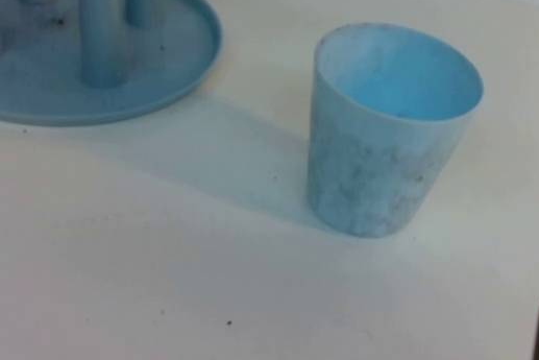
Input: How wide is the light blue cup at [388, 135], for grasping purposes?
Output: 2.7 inches
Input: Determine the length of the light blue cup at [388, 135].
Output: 4.1 inches
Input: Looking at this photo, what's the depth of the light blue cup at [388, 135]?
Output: 10.5 inches
